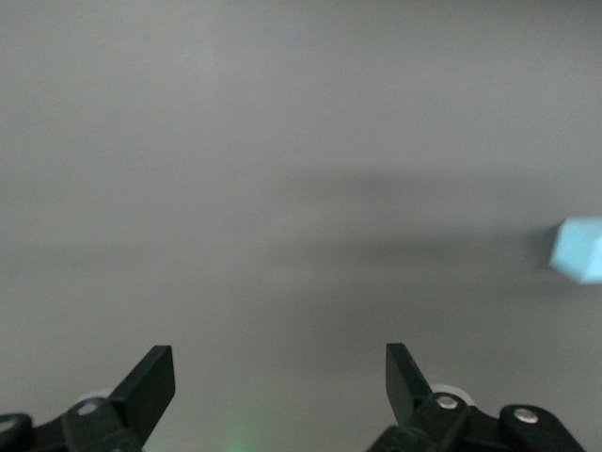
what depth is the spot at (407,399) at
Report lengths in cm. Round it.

12 centimeters

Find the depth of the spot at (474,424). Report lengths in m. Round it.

0.10 meters

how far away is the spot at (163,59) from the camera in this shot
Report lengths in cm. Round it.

40 centimeters

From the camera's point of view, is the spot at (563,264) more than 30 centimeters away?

yep

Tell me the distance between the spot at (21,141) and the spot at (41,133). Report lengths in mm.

28 millimeters

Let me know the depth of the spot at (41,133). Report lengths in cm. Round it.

42 centimeters

